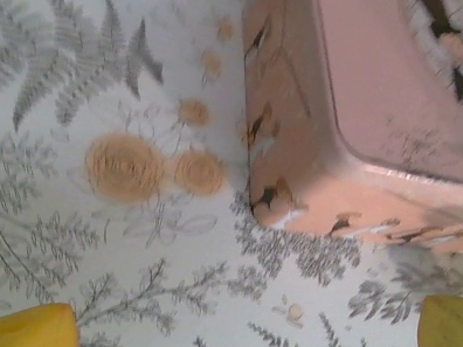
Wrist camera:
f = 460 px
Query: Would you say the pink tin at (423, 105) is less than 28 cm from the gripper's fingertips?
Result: yes
